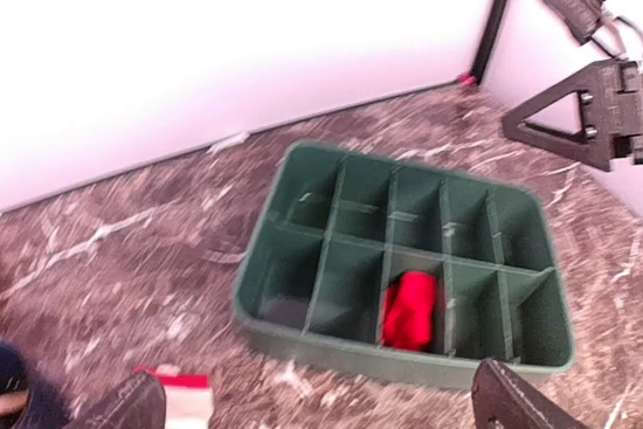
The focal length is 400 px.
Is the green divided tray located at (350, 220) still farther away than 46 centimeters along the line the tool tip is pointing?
No
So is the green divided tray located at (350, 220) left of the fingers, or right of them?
Right
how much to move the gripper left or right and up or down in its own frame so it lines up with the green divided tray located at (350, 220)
4.6 centimeters to the right; 15.6 centimeters down
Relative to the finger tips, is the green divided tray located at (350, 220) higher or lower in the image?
Higher
